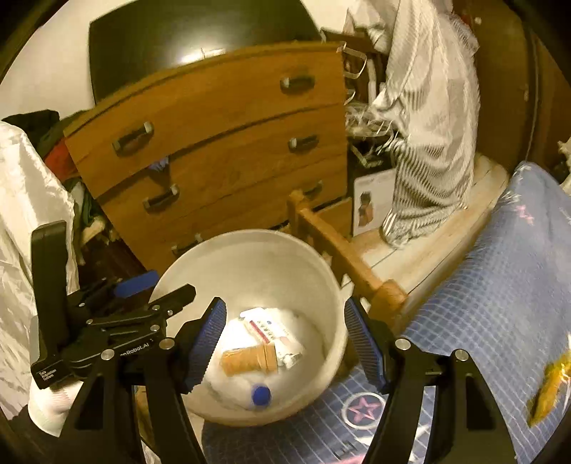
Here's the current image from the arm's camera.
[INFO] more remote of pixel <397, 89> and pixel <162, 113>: pixel <397, 89>
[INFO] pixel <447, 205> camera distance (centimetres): 94.4
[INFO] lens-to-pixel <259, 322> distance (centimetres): 34.7
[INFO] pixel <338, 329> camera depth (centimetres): 19.4
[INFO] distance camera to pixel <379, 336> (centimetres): 8.1
